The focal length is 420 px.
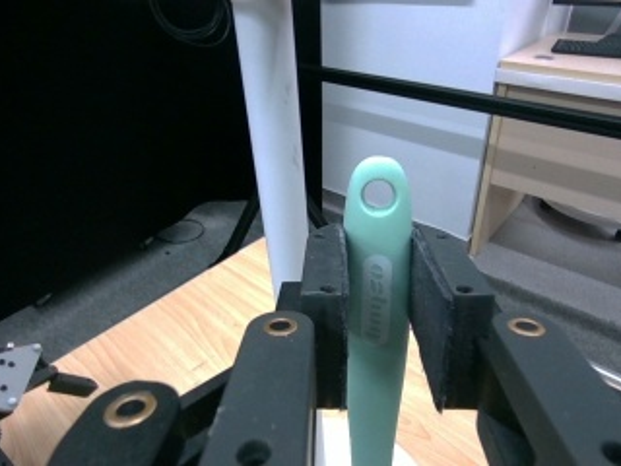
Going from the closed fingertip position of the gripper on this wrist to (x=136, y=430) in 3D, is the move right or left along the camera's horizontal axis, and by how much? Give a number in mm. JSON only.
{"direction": "left", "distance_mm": 39}

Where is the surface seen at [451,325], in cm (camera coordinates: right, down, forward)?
(2.5, 1.6, 7.4)

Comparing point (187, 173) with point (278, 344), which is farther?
point (187, 173)

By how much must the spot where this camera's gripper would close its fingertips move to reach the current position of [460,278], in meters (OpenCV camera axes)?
(0.011, 0.002, -0.034)

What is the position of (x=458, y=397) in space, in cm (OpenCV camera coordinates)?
(2.8, 3.1, 7.9)

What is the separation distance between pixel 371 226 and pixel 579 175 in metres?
1.417

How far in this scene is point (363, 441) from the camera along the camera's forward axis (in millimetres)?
144

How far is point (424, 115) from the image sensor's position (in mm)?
1475

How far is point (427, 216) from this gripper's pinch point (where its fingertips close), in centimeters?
161.9

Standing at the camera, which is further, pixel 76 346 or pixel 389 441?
pixel 76 346

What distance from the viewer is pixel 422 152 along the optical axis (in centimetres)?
154.6

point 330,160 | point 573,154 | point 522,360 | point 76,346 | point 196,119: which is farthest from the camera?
point 330,160

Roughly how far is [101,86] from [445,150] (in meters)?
1.127

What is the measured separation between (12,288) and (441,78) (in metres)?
1.481

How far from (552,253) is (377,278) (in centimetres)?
177.6

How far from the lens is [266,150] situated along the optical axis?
0.155 m

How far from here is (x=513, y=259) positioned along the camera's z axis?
1.594 meters

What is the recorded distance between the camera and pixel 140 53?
1344 millimetres

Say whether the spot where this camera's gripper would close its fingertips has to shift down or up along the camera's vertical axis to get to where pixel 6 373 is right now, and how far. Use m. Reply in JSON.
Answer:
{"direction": "down", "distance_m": 0.109}

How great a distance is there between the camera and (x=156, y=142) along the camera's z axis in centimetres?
150.6

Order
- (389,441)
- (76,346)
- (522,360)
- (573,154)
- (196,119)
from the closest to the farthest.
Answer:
(522,360) → (389,441) → (573,154) → (76,346) → (196,119)

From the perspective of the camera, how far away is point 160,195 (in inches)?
63.23

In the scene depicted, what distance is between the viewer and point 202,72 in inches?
60.61

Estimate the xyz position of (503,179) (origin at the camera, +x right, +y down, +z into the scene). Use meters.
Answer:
(0.672, -0.185, 1.417)

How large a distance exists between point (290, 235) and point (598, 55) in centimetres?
145.6

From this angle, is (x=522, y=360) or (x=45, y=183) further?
(x=45, y=183)

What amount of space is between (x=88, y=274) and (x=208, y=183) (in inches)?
21.88
